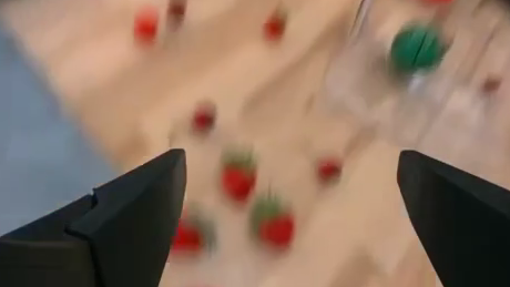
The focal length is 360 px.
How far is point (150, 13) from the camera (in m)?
0.350
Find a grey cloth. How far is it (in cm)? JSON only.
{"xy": [3, 163], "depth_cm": 25.6}
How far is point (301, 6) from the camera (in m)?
0.408
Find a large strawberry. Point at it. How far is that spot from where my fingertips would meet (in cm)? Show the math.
Where the fingertips would meet: pixel (294, 164), depth ≈ 11.0 cm
Large strawberry: pixel (237, 159), depth ≈ 31.5 cm
Forward = object depth − fingertip depth = 31.5 − 11.0 = 20.5 cm
Right of the fingertips ≈ -3.1 cm
Down from the fingertips ≈ 3.1 cm
Distance = √(forward² + right² + down²) = √(20.5² + (-3.1)² + 3.1²) = 21.0 cm
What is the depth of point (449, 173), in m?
0.087
